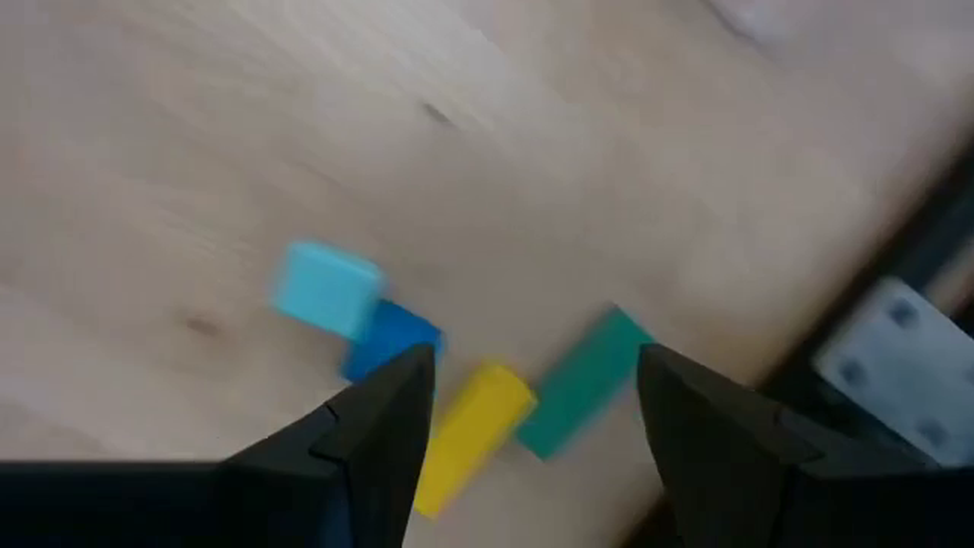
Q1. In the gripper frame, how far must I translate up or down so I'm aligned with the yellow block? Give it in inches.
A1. Down 3.3 in

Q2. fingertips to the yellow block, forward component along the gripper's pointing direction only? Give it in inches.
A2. Approximately 3.3 in

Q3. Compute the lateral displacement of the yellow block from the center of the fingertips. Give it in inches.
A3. Left 0.9 in

